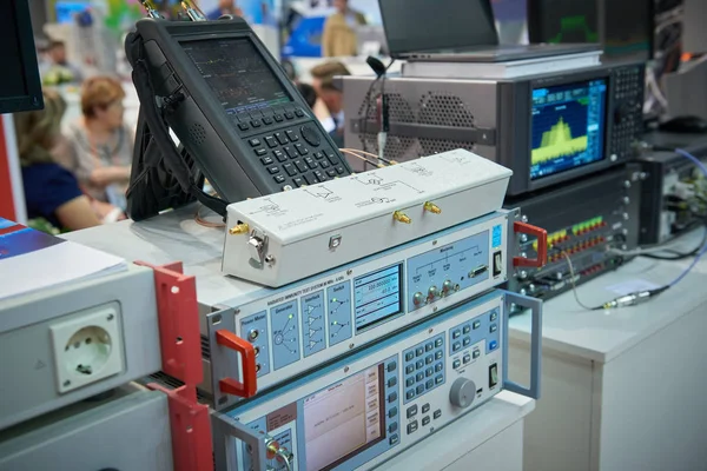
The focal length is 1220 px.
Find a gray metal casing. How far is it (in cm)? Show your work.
Position in the image: (488, 118)
Opposite edges: (347, 120), (641, 118)
Apparent size = √((641 − 347)² + (120 − 118)²) = 294 px
True size ≈ 48.9 cm
Depth = focal length × true size / apparent size = 1220 × 48.9 / 294 = 202.9 cm
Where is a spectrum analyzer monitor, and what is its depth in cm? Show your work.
Position in the image: (567, 126)
Opposite edges: (540, 178), (590, 80)
Apparent size = √((590 − 540)² + (178 − 80)²) = 110 px
True size ≈ 19.1 cm
Depth = focal length × true size / apparent size = 1220 × 19.1 / 110 = 211.8 cm
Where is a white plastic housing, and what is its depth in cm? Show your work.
Position in the image: (358, 216)
Opposite edges: (224, 253), (511, 173)
Apparent size = √((511 − 224)² + (253 − 173)²) = 298 px
True size ≈ 36.8 cm
Depth = focal length × true size / apparent size = 1220 × 36.8 / 298 = 150.7 cm
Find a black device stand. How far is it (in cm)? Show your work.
Position in the image: (158, 152)
Opposite edges: (130, 34), (172, 206)
Apparent size = √((172 − 130)² + (206 − 34)²) = 177 px
True size ≈ 24.4 cm
Depth = focal length × true size / apparent size = 1220 × 24.4 / 177 = 168.2 cm
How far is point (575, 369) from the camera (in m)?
2.08
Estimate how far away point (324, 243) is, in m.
1.46
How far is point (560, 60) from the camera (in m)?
2.10
